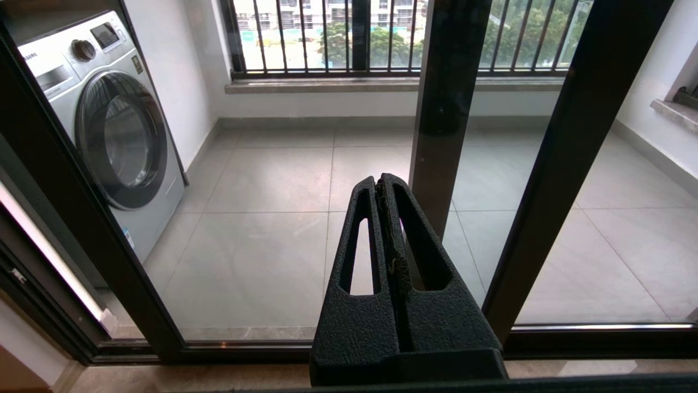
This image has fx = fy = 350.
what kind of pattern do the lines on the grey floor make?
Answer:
they make a simple grid of large tiles.
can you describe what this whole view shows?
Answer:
a black gripper is pointing toward a mostly empty balcony-like room seen through dark-framed glass doors. there's a front-loading washing machine on the left and grey tiles across the floor. at the back, a window with dark bars looks out on trees and buildings.
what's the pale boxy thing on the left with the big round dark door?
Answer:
it's a front-loading washing machine.
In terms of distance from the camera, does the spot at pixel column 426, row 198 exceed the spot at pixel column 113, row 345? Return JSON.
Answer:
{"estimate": false}
